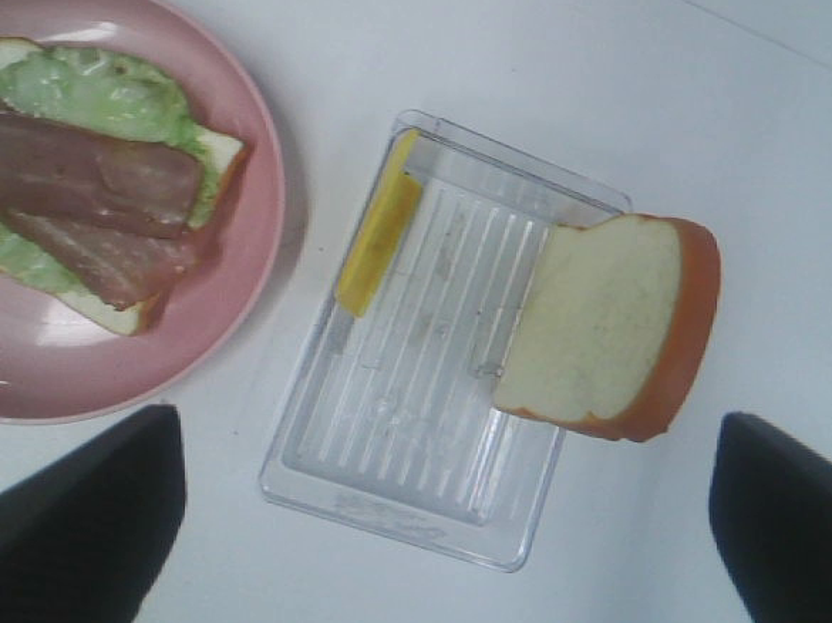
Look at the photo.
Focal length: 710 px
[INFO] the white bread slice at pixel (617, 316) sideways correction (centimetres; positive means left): -7.2
